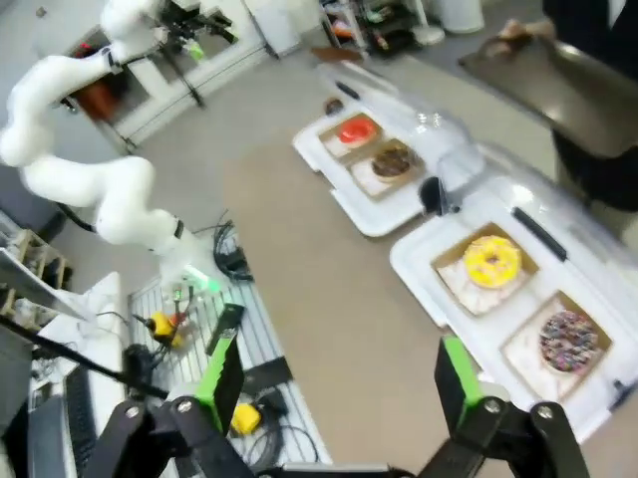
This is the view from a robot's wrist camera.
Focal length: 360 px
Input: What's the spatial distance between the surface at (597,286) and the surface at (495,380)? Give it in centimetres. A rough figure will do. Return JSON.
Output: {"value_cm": 24}
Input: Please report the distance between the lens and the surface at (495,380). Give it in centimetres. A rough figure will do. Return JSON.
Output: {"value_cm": 46}
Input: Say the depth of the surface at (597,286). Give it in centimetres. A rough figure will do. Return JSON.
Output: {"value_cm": 47}
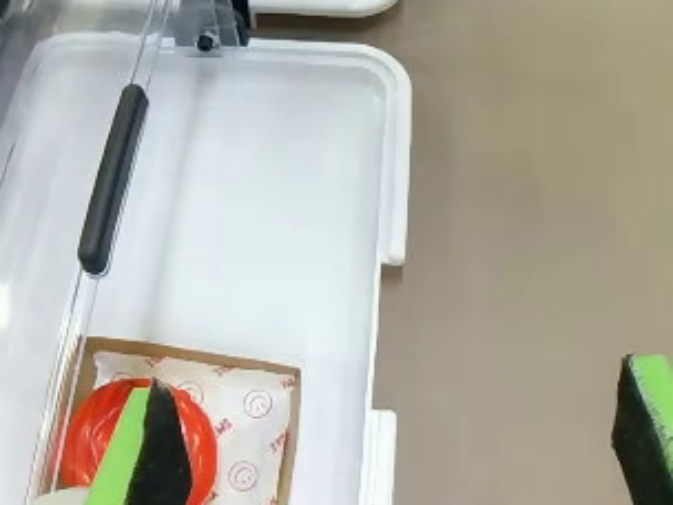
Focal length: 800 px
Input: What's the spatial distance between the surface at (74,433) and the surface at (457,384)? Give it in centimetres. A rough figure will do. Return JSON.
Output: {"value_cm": 24}
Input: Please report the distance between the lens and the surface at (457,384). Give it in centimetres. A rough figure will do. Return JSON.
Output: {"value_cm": 51}
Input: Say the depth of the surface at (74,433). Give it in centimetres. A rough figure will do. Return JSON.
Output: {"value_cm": 46}
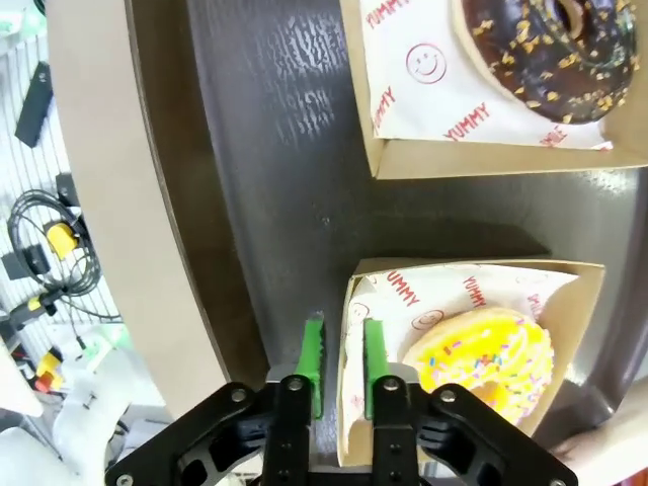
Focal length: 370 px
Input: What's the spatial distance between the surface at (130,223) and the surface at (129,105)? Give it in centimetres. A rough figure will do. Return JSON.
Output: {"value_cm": 14}
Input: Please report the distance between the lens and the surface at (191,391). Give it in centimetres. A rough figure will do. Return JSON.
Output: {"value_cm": 53}
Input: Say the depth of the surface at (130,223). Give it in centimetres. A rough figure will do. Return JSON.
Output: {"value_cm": 41}
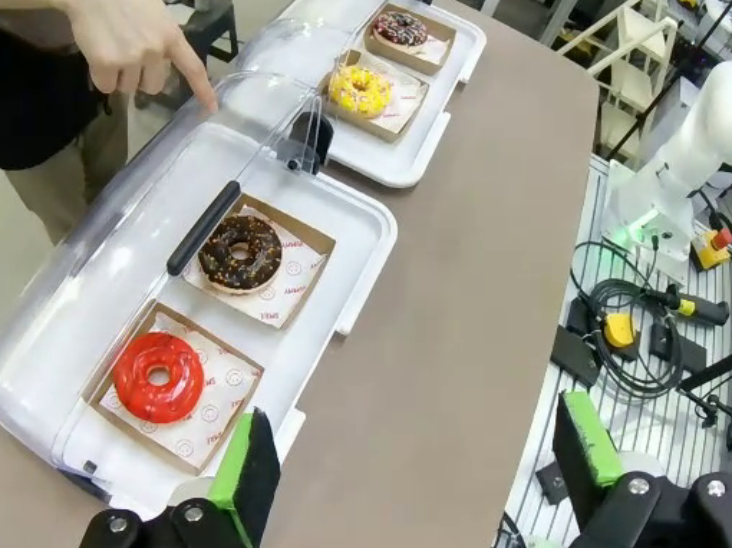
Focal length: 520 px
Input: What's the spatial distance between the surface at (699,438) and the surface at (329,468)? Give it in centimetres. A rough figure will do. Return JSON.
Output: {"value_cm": 73}
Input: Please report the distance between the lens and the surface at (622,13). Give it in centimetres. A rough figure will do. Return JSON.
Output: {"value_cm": 170}
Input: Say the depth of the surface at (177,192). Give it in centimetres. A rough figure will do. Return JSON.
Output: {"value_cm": 46}
